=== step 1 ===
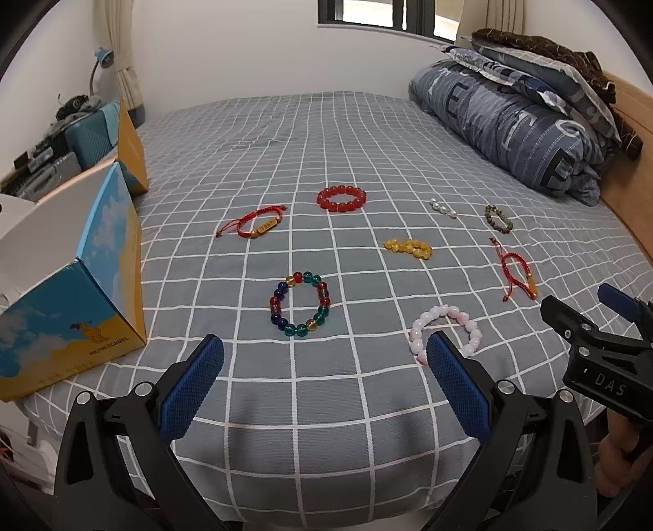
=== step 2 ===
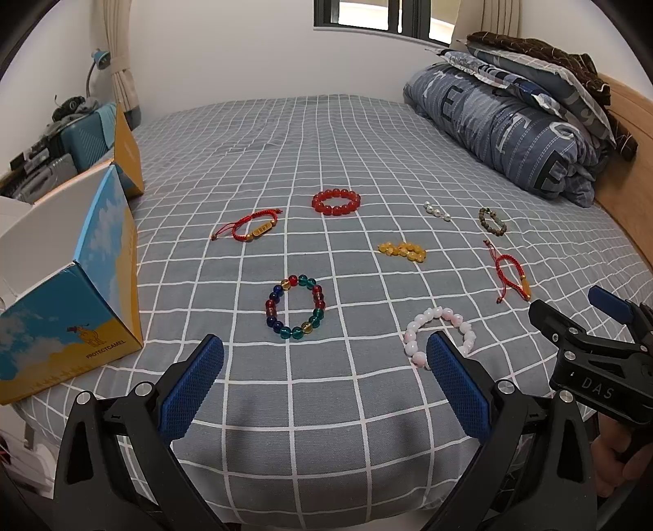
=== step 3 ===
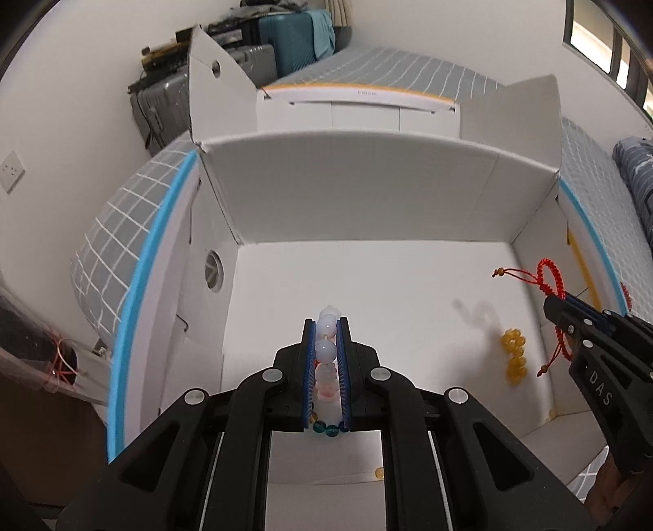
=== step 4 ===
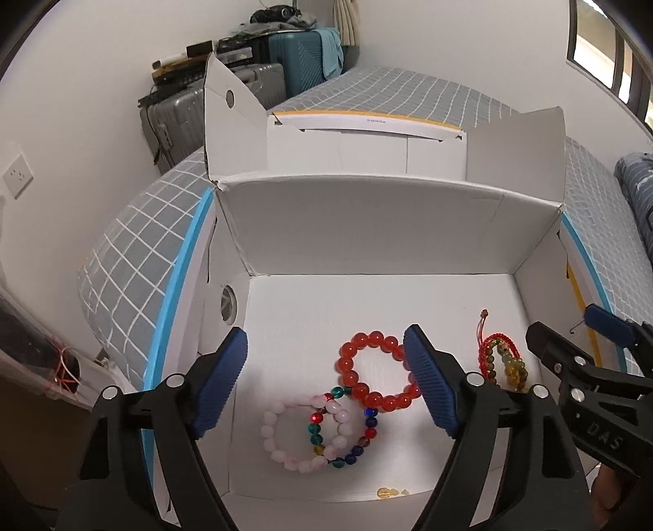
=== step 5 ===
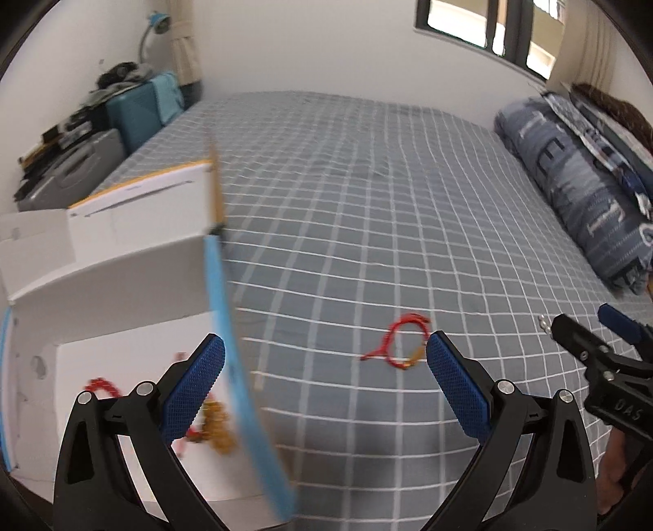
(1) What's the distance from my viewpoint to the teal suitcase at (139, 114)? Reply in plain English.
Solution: Roughly 63.1 centimeters from the viewpoint.
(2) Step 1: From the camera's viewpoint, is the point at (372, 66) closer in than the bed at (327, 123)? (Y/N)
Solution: N
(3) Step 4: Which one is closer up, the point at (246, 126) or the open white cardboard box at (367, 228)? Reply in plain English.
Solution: The open white cardboard box at (367, 228) sits closer.
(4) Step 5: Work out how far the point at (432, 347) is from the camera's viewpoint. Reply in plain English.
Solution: I'd estimate 10.4 centimeters.
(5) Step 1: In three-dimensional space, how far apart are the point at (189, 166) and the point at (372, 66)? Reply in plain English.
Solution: 99.5 centimeters
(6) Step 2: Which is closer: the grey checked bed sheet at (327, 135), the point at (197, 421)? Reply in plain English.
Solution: Looks like the point at (197, 421).
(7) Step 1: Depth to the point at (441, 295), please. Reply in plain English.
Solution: I'd estimate 24.3 centimeters.
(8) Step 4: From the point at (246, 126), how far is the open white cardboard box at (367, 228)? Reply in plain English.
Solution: Somewhere around 18.4 centimeters.
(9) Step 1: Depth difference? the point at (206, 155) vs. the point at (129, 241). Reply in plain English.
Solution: Something like 33.5 centimeters.
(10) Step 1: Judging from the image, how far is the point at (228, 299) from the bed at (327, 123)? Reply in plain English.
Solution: ~77.6 centimeters
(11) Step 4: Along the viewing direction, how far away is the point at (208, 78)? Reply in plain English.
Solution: I'd estimate 14.2 centimeters.
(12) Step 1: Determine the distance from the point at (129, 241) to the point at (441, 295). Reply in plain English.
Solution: Just about 37.4 centimeters.
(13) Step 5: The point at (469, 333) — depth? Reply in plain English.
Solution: Roughly 29.0 centimeters.
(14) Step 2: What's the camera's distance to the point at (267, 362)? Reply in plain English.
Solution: I'd say 18.9 centimeters.
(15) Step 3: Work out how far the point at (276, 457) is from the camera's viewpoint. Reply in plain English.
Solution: It's 15.2 centimeters away.
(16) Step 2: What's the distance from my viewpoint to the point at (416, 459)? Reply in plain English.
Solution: 13.0 centimeters.
